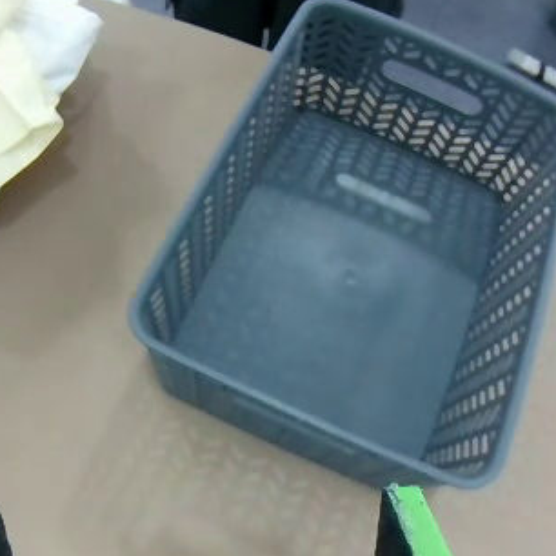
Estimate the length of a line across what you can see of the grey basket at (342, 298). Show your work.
Real span ≈ 22.3 cm
Opposite edges: (206, 173), (540, 326)
Span in the image = √((540 - 206)² + (326 - 173)²) = 367 px
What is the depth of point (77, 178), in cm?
51.9
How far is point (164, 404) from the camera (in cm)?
46.5
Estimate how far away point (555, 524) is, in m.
0.452
